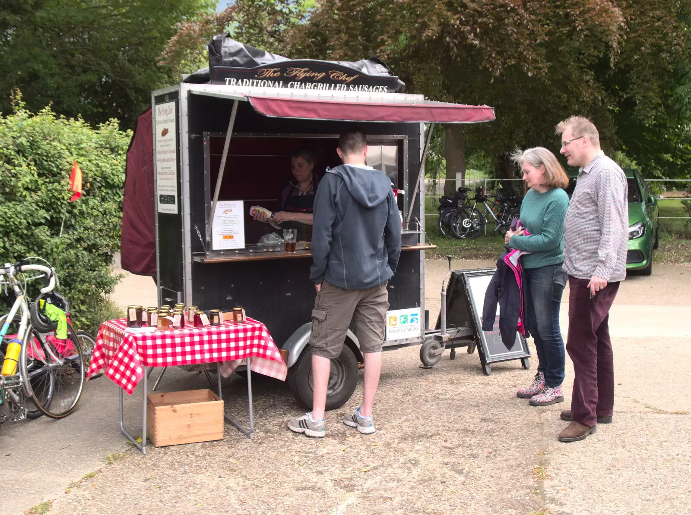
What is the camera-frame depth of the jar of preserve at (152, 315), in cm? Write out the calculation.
Edge pixels: (152, 306), (152, 326)
Physical span parallel to the image plane ≈ 12.7 cm
Span in pixels = 326 - 306 = 20 px
Focal length ≈ 770 px
Depth = focal length × physical span / span in pixels = 770 × 12.7 / 20 = 488.9 cm
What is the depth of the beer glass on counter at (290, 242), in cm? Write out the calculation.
Edge pixels: (289, 228), (289, 252)
Physical span parallel to the image plane ≈ 17.4 cm
Span in pixels = 252 - 228 = 24 px
Depth = focal length × physical span / span in pixels = 770 × 17.4 / 24 = 558.2 cm
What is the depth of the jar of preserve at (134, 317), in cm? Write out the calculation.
Edge pixels: (134, 305), (134, 327)
Physical span parallel to the image plane ≈ 13.8 cm
Span in pixels = 327 - 305 = 22 px
Depth = focal length × physical span / span in pixels = 770 × 13.8 / 22 = 483.0 cm
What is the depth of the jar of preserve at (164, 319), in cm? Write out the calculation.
Edge pixels: (164, 305), (163, 330)
Physical span parallel to the image plane ≈ 15.1 cm
Span in pixels = √((164 - 163)² + (330 - 305)²) = 25 px
Depth = focal length × physical span / span in pixels = 770 × 15.1 / 25 = 465.1 cm
